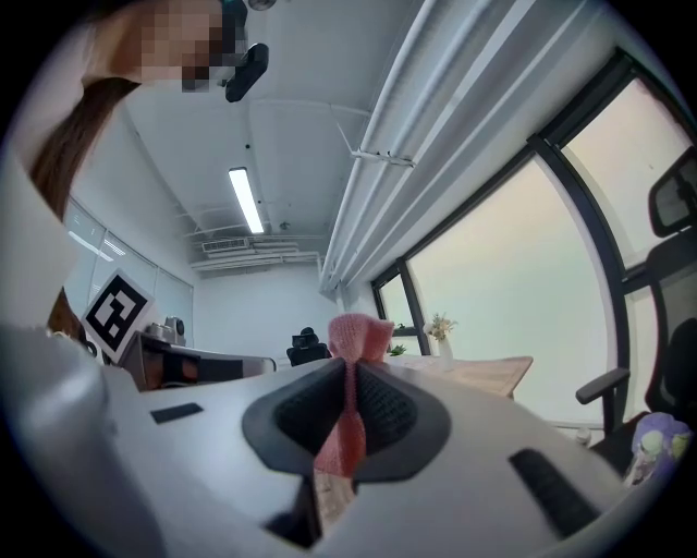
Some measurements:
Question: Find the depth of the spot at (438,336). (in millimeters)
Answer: 842

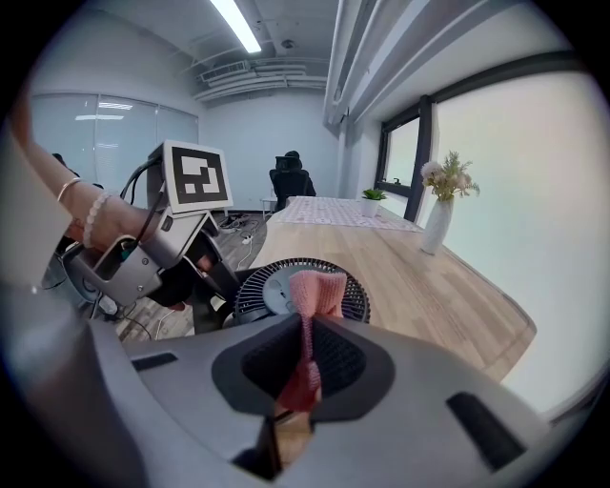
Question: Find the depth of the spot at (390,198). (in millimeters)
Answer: 1676

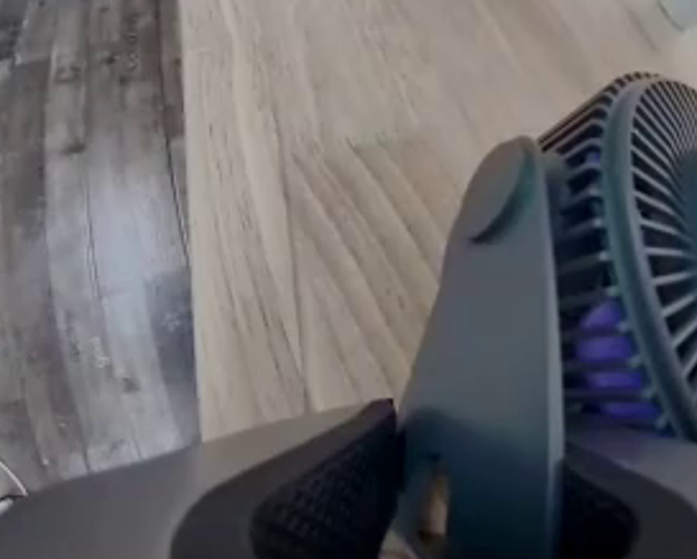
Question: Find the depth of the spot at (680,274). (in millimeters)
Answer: 69

